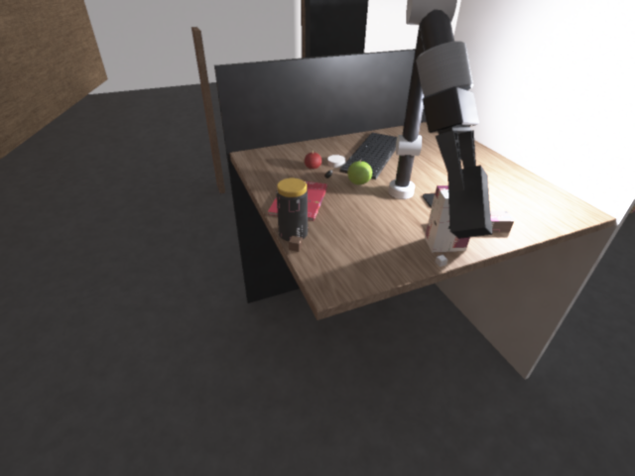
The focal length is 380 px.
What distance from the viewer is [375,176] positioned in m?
1.27

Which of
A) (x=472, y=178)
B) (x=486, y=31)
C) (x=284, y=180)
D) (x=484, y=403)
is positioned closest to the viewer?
(x=472, y=178)

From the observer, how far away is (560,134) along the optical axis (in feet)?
4.01

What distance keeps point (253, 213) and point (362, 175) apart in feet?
1.96

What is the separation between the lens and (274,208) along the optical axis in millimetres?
1114

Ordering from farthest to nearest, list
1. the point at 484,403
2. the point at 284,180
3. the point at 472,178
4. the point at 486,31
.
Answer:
the point at 484,403
the point at 486,31
the point at 284,180
the point at 472,178

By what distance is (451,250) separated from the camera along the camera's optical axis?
0.98 metres

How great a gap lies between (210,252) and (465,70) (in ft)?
6.23

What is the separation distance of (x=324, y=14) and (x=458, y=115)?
2090 millimetres

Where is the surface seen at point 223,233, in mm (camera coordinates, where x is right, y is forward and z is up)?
(-580, 2377, 28)

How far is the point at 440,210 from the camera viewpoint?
92.0 cm

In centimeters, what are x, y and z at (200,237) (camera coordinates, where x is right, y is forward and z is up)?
(-71.0, 234.1, 0.3)

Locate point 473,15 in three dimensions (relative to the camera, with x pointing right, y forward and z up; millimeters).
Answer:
(580, 1427, 827)

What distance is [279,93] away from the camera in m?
1.38

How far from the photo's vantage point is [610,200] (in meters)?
1.13

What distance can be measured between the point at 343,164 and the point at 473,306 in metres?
0.97

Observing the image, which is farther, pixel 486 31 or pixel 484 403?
pixel 484 403

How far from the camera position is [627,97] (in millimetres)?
1027

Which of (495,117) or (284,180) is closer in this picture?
(284,180)

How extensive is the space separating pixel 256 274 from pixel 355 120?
2.729 ft

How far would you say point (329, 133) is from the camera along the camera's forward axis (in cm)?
154.9

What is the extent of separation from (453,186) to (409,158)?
1.877 feet

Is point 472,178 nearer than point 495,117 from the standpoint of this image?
Yes
